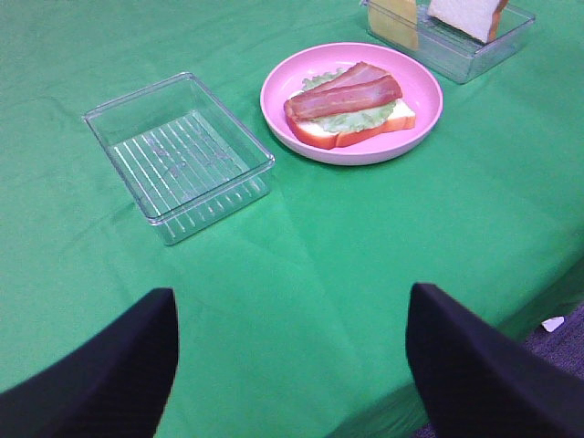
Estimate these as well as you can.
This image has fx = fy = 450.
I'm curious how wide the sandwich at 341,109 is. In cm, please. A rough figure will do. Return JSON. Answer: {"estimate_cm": 14}
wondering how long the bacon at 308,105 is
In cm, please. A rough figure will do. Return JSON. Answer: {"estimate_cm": 14}
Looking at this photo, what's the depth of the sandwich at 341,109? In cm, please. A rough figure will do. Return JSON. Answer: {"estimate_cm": 51}
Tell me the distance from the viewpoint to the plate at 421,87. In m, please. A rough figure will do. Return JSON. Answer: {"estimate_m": 0.55}
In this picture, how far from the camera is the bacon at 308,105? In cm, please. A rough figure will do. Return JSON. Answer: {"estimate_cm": 52}
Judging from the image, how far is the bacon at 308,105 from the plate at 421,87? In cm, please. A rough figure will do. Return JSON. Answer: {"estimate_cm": 14}
